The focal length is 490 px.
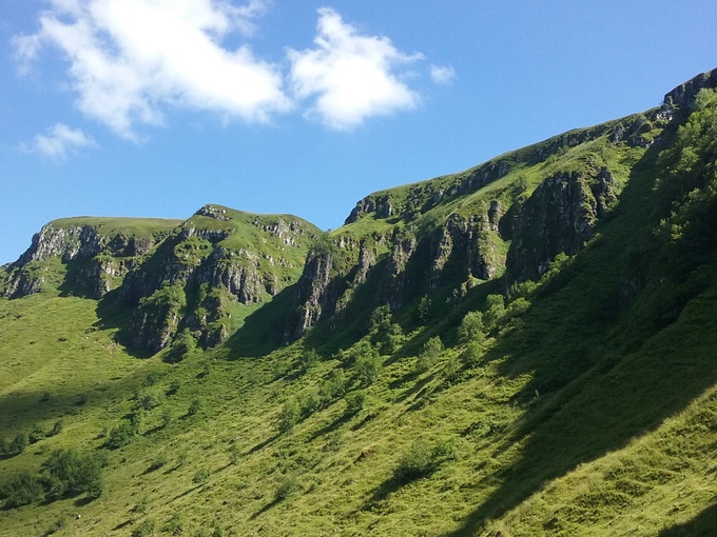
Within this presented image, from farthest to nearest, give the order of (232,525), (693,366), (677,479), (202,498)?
(202,498)
(232,525)
(693,366)
(677,479)

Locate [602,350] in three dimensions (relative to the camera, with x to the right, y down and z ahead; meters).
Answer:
(32.66, 10.95, 66.30)

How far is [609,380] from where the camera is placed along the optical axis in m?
53.4

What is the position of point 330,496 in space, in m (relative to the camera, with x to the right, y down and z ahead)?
(-3.51, 28.46, 60.57)

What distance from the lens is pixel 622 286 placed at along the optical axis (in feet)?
254

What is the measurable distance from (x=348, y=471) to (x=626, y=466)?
4052cm

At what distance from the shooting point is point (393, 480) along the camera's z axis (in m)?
58.8

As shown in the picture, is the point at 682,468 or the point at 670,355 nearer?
the point at 682,468

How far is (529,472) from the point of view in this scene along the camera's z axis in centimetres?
4596

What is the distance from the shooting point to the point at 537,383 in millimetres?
67087

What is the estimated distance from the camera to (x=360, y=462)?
224 feet

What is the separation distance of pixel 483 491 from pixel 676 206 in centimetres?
5899

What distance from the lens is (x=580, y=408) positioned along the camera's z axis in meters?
51.9

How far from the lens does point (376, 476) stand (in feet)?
202

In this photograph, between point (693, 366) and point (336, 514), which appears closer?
point (693, 366)

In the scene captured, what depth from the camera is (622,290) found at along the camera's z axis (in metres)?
77.1

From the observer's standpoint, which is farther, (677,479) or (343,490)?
(343,490)

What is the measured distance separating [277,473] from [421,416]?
2550 cm

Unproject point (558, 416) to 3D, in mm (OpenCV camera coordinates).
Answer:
(21555, 16008, 53301)

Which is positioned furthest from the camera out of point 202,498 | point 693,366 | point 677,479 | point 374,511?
point 202,498

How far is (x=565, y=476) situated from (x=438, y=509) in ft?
47.6

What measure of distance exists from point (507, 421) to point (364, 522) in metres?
21.6

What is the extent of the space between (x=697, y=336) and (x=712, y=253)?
790 inches
